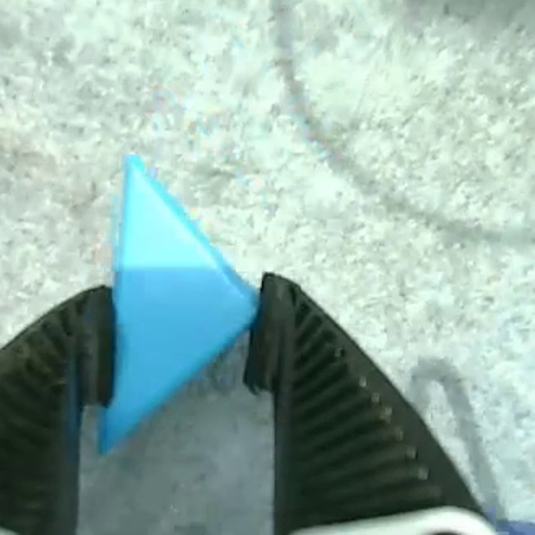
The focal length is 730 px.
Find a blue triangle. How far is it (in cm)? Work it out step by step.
Pixel: (161, 291)
Edges: (112, 303), (254, 314)
Size in the image = sqrt((254 - 112)**2 + (314 - 303)**2) = 142 px
True size ~ 2.4 cm
Depth = focal length * true size / size in the image = 730 * 2.4 / 142 = 12.3 cm
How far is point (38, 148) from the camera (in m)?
0.140
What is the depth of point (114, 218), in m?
0.142
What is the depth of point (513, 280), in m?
0.146
